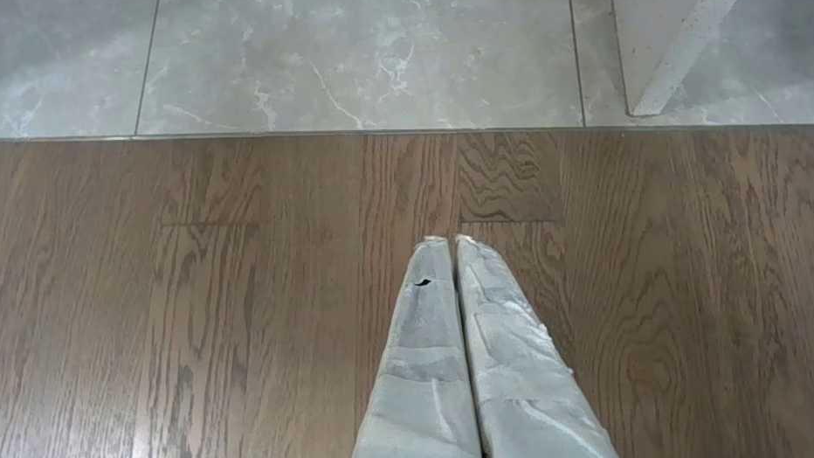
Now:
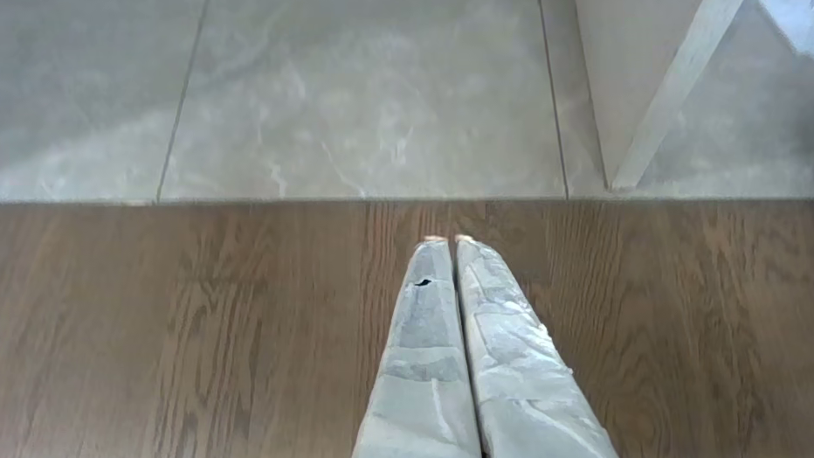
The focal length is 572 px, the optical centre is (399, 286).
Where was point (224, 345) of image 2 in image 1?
[217, 294]
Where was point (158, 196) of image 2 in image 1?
[136, 130]
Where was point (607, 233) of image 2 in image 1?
[627, 166]
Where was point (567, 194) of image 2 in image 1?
[584, 122]
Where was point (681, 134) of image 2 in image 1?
[713, 50]
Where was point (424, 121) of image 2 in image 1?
[426, 38]
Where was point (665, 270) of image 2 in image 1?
[688, 206]
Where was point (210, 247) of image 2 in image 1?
[195, 187]
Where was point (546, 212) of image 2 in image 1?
[560, 143]
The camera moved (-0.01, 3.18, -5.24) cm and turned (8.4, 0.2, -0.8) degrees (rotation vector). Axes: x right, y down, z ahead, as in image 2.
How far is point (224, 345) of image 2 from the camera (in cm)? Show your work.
In image 1: (217, 294)
Lens distortion: small
With the camera's turn undone = (217, 294) rotated by (-8.4, -0.2, 0.8) degrees = (212, 376)
Shift in y = 376 − 345 = 31 px
Pixels from centre = 376 − 286 = 90 px
Depth = (focal length × move down − pixels from centre × move ahead) / shift = (572 × 3.18 − 90 × (-5.24)) / 31 = (1818.96 − (-471.6)) / 31 = 2290.56 / 31 = 73.9 cm
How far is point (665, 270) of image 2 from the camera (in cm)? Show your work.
In image 1: (688, 206)
Lens distortion: small
With the camera's turn undone = (688, 206) rotated by (-8.4, -0.2, 0.8) degrees = (683, 294)
Shift in y = 294 − 270 = 24 px
Pixels from centre = 294 − 286 = 8 px
Depth = (focal length × move down − pixels from centre × move ahead) / shift = (572 × 3.18 − 8 × (-5.24)) / 24 = (1818.96 − (-41.92)) / 24 = 1860.88 / 24 = 77.5 cm
